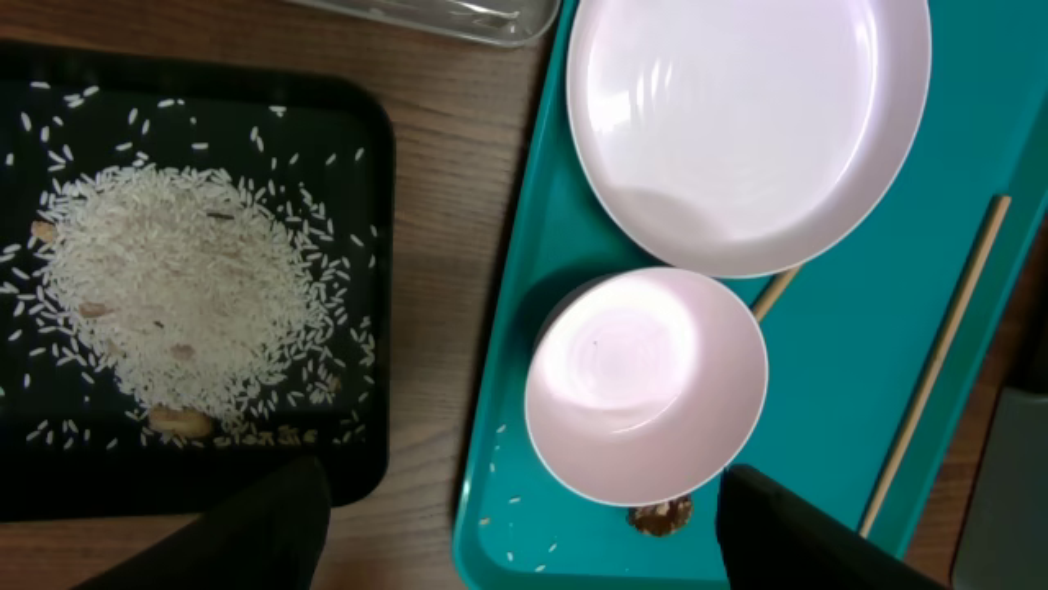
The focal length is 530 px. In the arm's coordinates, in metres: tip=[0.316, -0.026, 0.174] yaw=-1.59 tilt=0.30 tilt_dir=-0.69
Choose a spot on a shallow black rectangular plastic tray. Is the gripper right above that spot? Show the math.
Shallow black rectangular plastic tray: at (77, 482)
Going straight down, the gripper lands at: (456, 284)
Offset right in the picture ≈ -0.177 m
Offset up in the picture ≈ -0.087 m
Picture right, in the arm's axes = (cos(yaw), sin(yaw)) = (cos(-1.59), sin(-1.59)) = (-0.019, -1.000)
Picture up, in the arm's axes = (-sin(yaw), cos(yaw)) = (1.000, -0.019)
Move = offset right × picture right + offset up × picture up = -0.177 × (-0.019, -1.000) + (-0.087) × (1.000, -0.019) = (-0.084, 0.179) m
Target = tip + move = (0.316, -0.026) + (-0.084, 0.179) = (0.232, 0.153) m
Length of the move = √((-0.084)² + 0.179²) = 0.198 m
Lined up (within 0.02 m)? 0.198 ≥ 0.02, so no
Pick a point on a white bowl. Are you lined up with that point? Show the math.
White bowl: at (649, 363)
Going straight down, the gripper lands at: (456, 284)
Offset right in the picture ≈ 0.105 m
Offset up in the picture ≈ -0.046 m
Picture right, in the arm's axes = (cos(yaw), sin(yaw)) = (cos(-1.59), sin(-1.59)) = (-0.019, -1.000)
Picture up, in the arm's axes = (-sin(yaw), cos(yaw)) = (1.000, -0.019)
Move = offset right × picture right + offset up × picture up = 0.105 × (-0.019, -1.000) + (-0.046) × (1.000, -0.019) = (-0.048, -0.104) m
Target = tip + move = (0.316, -0.026) + (-0.048, -0.104) = (0.268, -0.130) m
Length of the move = √((-0.048)² + (-0.104)²) = 0.115 m
Lined up (within 0.02 m)? 0.115 ≥ 0.02, so no
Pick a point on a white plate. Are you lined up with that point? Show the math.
White plate: at (747, 99)
Going straight down, the gripper lands at: (456, 284)
Offset right in the picture ≈ 0.147 m
Offset up in the picture ≈ 0.093 m
Picture right, in the arm's axes = (cos(yaw), sin(yaw)) = (cos(-1.59), sin(-1.59)) = (-0.019, -1.000)
Picture up, in the arm's axes = (-sin(yaw), cos(yaw)) = (1.000, -0.019)
Move = offset right × picture right + offset up × picture up = 0.147 × (-0.019, -1.000) + 0.093 × (1.000, -0.019) = (0.090, -0.149) m
Target = tip + move = (0.316, -0.026) + (0.090, -0.149) = (0.406, -0.175) m
Length of the move = √(0.090² + (-0.149)²) = 0.174 m
Lined up (within 0.02 m)? 0.174 ≥ 0.02, so no
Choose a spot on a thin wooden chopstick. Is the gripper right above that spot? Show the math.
Thin wooden chopstick: at (991, 228)
Going straight down, the gripper lands at: (456, 284)
Offset right in the picture ≈ 0.316 m
Offset up in the picture ≈ 0.027 m
Picture right, in the arm's axes = (cos(yaw), sin(yaw)) = (cos(-1.59), sin(-1.59)) = (-0.019, -1.000)
Picture up, in the arm's axes = (-sin(yaw), cos(yaw)) = (1.000, -0.019)
Move = offset right × picture right + offset up × picture up = 0.316 × (-0.019, -1.000) + 0.027 × (1.000, -0.019) = (0.021, -0.317) m
Target = tip + move = (0.316, -0.026) + (0.021, -0.317) = (0.337, -0.343) m
Length of the move = √(0.021² + (-0.317)²) = 0.318 m
Lined up (within 0.02 m)? 0.318 ≥ 0.02, so no
